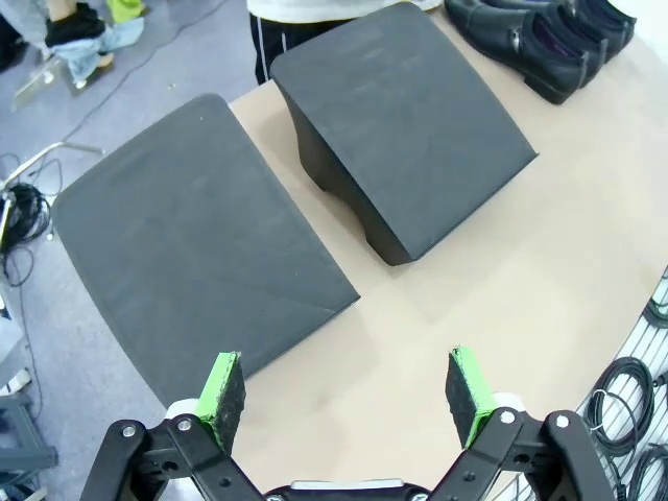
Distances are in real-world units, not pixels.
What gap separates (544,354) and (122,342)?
457 millimetres

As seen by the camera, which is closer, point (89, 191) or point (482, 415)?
point (482, 415)

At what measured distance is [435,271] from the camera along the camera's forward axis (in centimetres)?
41.8

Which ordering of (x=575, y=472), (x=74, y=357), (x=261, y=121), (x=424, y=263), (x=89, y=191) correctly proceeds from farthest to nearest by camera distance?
(x=74, y=357), (x=261, y=121), (x=424, y=263), (x=89, y=191), (x=575, y=472)

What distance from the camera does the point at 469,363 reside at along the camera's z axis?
4.78 inches

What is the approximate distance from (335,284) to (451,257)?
15.8 centimetres

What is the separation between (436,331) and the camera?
1.307 ft

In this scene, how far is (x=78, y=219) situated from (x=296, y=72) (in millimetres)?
263

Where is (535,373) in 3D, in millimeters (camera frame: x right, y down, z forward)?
(237, 141, 384)

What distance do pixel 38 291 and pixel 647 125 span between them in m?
2.059

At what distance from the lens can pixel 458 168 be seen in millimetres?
378

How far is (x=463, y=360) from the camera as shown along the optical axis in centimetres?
12.4

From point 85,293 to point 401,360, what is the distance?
1.377 m

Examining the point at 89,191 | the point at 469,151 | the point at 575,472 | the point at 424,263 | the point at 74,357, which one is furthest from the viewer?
the point at 74,357

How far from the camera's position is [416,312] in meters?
0.404

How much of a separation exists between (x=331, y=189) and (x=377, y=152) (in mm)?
81

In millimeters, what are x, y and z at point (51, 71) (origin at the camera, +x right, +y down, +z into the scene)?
(-1679, -1081, 1594)

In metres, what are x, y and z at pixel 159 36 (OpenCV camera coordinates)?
(-0.922, -1.147, 1.610)

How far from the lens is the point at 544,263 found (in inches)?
16.63

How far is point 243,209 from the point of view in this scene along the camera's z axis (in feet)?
1.097

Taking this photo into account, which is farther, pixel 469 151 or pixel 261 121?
pixel 261 121

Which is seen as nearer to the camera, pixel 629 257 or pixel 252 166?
pixel 252 166

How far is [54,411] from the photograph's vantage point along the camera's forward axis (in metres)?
1.127
